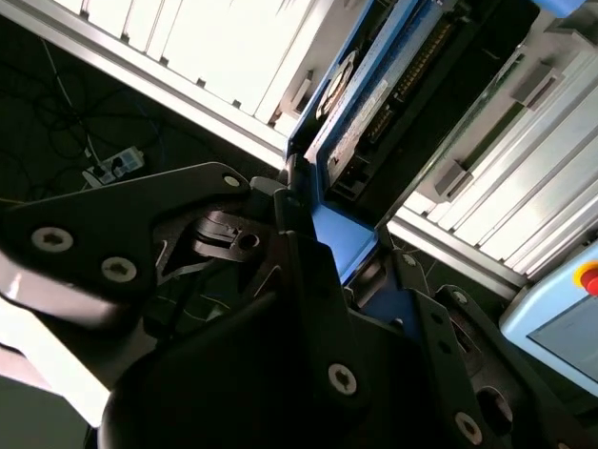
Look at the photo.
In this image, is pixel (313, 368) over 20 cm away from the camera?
No
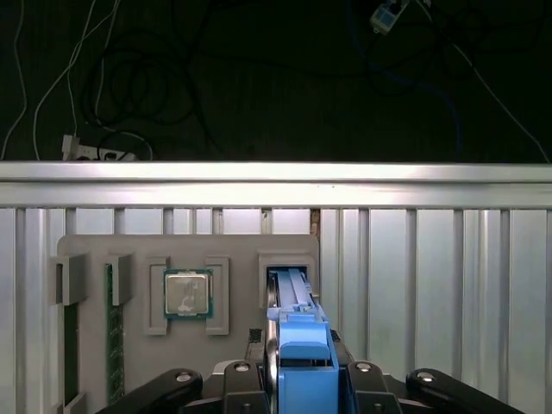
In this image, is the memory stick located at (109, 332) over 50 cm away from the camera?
No
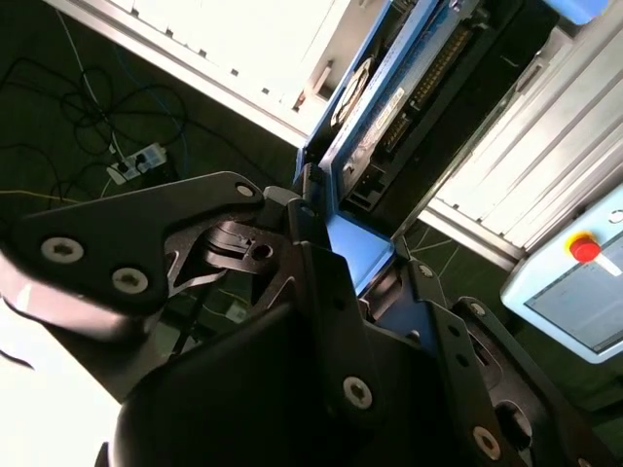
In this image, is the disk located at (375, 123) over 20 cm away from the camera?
No
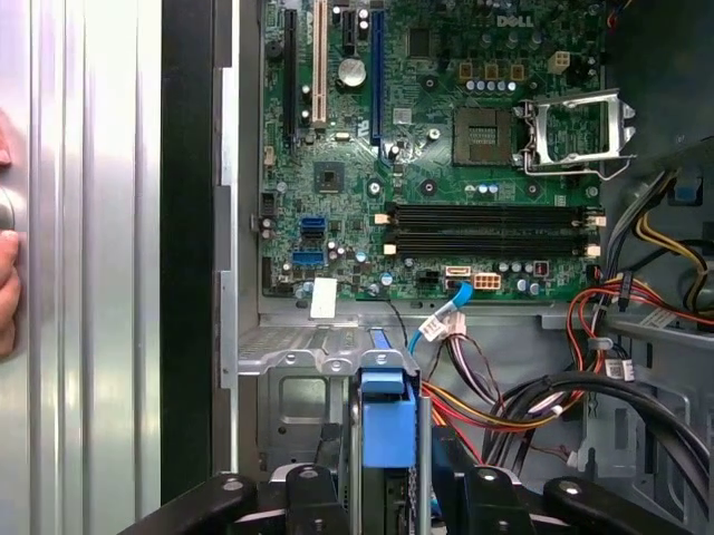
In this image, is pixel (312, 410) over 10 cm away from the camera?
Yes
